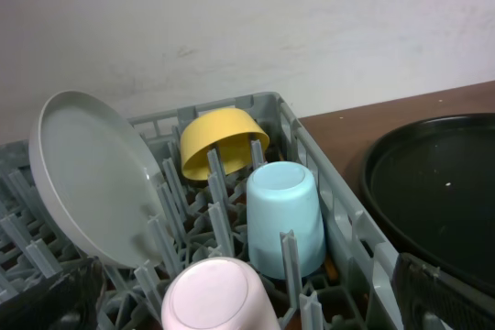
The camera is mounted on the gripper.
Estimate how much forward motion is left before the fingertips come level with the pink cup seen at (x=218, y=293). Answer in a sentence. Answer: Moving straight along its axis, the tool tip reaches the level of the pink cup seen at (x=218, y=293) after 4.6 cm.
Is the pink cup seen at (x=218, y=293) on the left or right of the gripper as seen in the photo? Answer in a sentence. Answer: The pink cup seen at (x=218, y=293) is positioned to the gripper's left.
